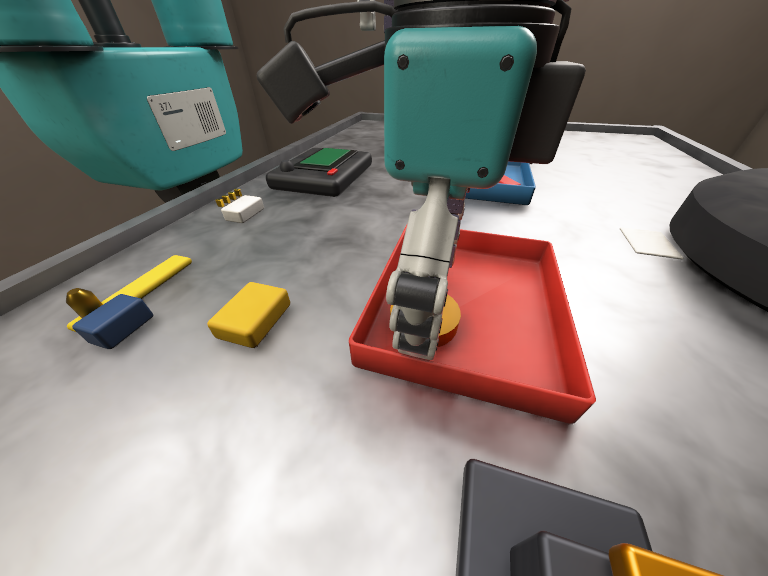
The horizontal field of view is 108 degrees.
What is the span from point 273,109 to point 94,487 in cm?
261.3

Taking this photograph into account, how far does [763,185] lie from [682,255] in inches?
4.19

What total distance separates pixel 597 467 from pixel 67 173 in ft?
6.42

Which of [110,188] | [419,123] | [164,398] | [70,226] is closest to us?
[419,123]

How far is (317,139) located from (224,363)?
24.94 inches

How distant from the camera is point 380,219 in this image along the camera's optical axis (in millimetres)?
384

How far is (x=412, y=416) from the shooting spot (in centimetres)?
17.9

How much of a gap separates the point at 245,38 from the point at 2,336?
252.7cm

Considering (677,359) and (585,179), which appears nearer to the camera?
(677,359)

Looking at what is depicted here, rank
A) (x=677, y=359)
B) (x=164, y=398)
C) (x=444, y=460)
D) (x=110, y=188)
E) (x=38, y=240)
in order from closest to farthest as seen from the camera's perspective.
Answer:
(x=444, y=460) → (x=164, y=398) → (x=677, y=359) → (x=38, y=240) → (x=110, y=188)

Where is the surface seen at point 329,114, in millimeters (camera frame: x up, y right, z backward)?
(1284, -403, -2083)

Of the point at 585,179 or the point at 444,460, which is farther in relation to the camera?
the point at 585,179

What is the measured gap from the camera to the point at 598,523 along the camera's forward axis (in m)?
0.13

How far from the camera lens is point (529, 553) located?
102mm

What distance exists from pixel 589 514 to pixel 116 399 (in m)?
0.28

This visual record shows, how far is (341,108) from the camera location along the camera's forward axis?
203.4 centimetres

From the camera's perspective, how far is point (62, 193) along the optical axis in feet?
4.05

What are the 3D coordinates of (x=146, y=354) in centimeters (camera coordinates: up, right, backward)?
(-5.1, -18.2, -21.6)

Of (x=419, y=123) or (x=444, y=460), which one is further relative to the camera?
(x=444, y=460)

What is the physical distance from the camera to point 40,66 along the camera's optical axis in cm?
45.8

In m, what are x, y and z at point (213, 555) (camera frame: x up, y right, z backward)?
(-0.124, -0.079, -0.130)

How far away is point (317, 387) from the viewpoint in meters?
0.19

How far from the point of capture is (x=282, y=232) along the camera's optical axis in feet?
1.18
